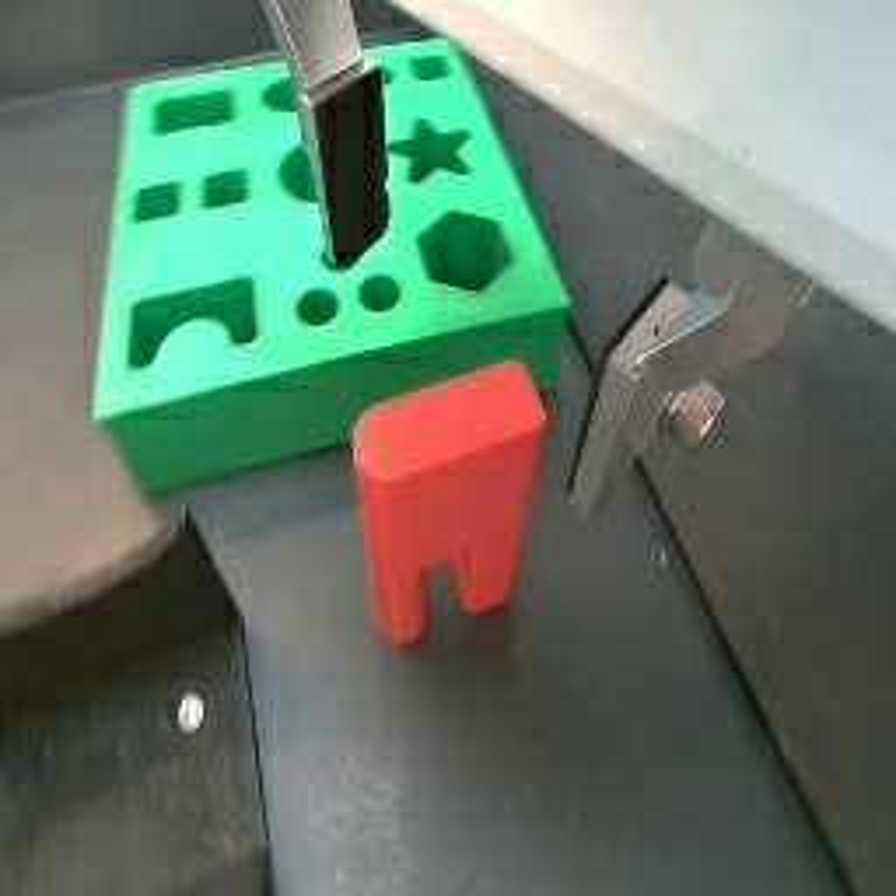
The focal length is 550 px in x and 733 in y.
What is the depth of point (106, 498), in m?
0.28
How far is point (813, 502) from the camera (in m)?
0.23
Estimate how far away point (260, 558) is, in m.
0.27
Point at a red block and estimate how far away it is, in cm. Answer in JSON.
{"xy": [446, 470], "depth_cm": 17.4}
